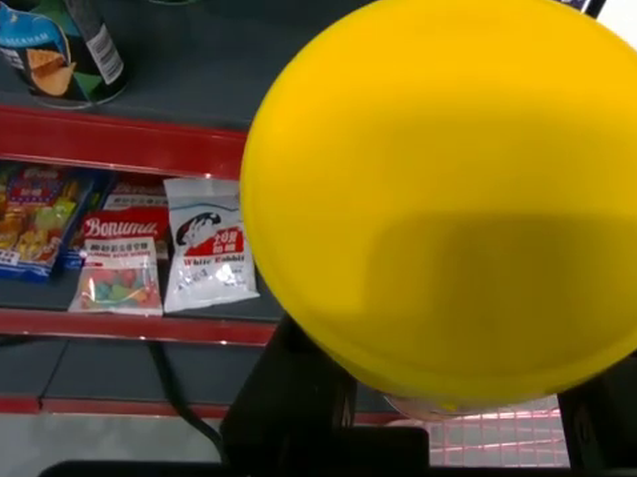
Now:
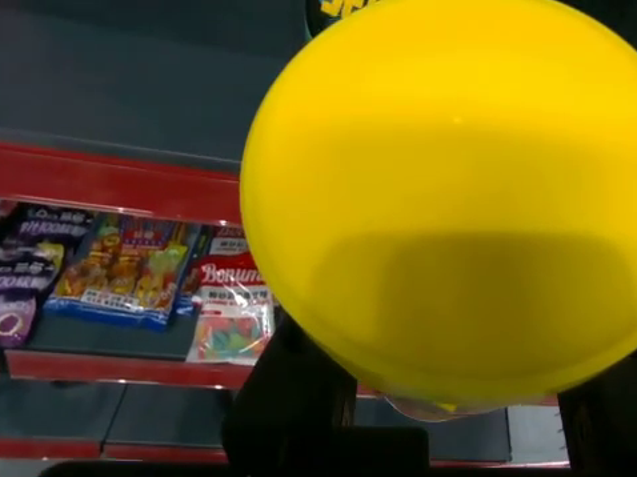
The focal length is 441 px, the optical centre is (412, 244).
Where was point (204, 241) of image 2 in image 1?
[98, 199]
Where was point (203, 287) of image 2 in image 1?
[86, 240]
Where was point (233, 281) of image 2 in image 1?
[116, 234]
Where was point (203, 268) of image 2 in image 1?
[87, 222]
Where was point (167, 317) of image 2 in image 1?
[50, 270]
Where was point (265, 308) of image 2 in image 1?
[146, 259]
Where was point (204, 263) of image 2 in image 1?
[89, 217]
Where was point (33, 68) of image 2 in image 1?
out of view
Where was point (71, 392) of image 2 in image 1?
[11, 351]
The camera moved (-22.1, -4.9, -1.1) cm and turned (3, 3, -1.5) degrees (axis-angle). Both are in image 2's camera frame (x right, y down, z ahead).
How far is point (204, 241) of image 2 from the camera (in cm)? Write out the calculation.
In image 1: (98, 199)
Lens distortion: small
With the camera's turn undone = (98, 199) rotated by (-3, -3, 1.5) degrees = (64, 212)
Parallax in x = 64 − 204 = -140 px
Pixels from centre = 64 − 412 = -348 px
Depth = (focal length × move right − pixels from centre × move ahead) ÷ parallax = (441 × (-22.1) − (-348) × (-1.1)) ÷ (-140) = (-9746.1 − 382.8) ÷ (-140) = -10128.9 ÷ (-140) = 72.3 cm
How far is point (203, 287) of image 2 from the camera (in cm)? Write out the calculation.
In image 1: (86, 240)
Lens distortion: small
With the camera's turn undone = (86, 240) rotated by (-3, -3, 1.5) degrees = (49, 254)
Parallax in x = 49 − 203 = -154 px
Pixels from centre = 49 − 412 = -363 px
Depth = (focal length × move right − pixels from centre × move ahead) ÷ parallax = (441 × (-22.1) − (-363) × (-1.1)) ÷ (-154) = (-9746.1 − 399.3) ÷ (-154) = -10145.4 ÷ (-154) = 65.9 cm
